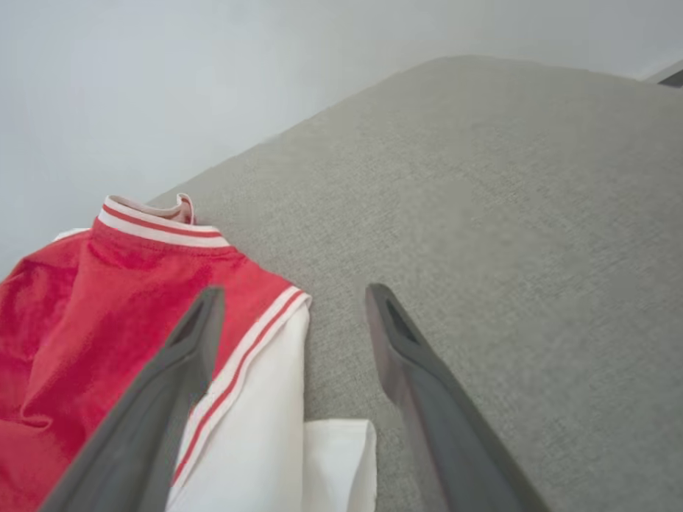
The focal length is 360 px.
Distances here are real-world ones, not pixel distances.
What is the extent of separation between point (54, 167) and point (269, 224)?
477 millimetres

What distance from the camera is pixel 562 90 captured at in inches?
11.26

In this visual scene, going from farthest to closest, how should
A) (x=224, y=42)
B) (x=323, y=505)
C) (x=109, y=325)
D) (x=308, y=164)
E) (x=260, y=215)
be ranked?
(x=224, y=42) > (x=308, y=164) > (x=260, y=215) > (x=109, y=325) > (x=323, y=505)

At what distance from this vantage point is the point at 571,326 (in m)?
0.146

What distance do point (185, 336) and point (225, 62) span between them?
56.2cm

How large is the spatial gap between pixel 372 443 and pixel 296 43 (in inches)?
22.82

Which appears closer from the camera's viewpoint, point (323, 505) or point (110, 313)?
point (323, 505)

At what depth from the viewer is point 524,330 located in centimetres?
15.0

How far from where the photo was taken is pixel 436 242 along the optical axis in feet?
0.661

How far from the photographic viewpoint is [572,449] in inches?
4.58

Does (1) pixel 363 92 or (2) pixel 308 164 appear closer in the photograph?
(2) pixel 308 164

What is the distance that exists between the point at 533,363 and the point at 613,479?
4.3 centimetres

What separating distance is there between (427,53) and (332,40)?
163 mm

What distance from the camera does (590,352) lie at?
13.6cm

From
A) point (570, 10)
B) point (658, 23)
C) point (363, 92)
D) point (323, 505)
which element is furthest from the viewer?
point (658, 23)

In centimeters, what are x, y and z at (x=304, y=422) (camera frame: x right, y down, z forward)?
(-1.5, 7.1, 14.7)

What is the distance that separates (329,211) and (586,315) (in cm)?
15.6

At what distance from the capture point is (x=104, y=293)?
0.630ft

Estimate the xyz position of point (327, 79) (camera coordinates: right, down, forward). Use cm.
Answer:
(-2.4, -28.0, 59.6)

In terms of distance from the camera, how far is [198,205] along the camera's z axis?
1.088 ft

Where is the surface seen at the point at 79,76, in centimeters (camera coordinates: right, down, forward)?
(-36.3, -25.1, 48.3)

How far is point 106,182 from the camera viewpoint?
0.554 meters

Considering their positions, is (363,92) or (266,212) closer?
(266,212)
